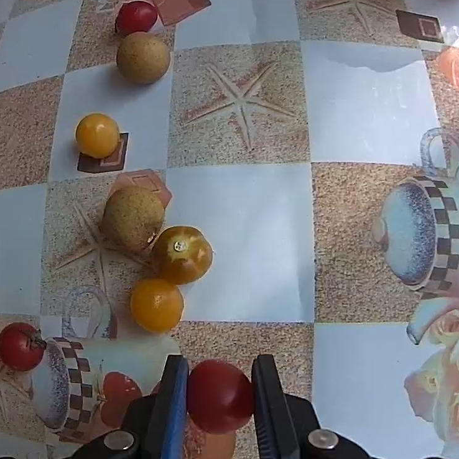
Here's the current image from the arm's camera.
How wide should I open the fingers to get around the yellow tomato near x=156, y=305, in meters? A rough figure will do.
Roughly 0.02 meters
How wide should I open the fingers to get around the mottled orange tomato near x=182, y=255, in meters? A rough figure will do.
Roughly 0.02 meters
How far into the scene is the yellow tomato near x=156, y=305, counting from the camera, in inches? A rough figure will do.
Roughly 6 inches
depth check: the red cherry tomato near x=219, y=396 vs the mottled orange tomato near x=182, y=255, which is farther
The mottled orange tomato
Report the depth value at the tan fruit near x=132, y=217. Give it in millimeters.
Roughly 142 millimeters
